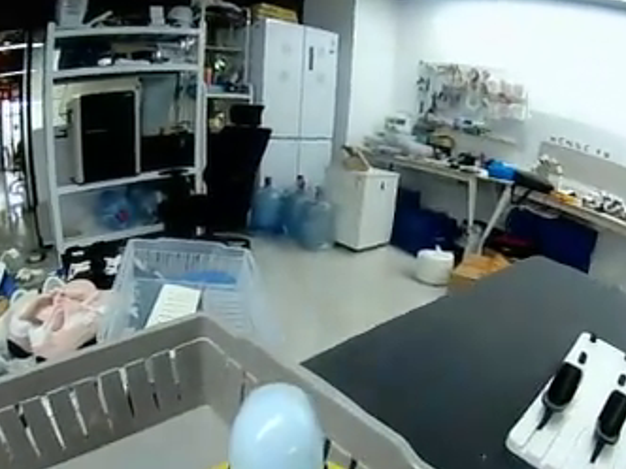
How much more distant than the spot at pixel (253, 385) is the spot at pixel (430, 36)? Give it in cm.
330
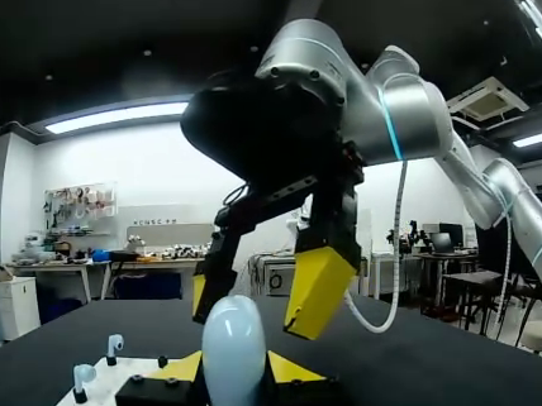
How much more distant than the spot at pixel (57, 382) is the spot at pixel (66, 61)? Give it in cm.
210
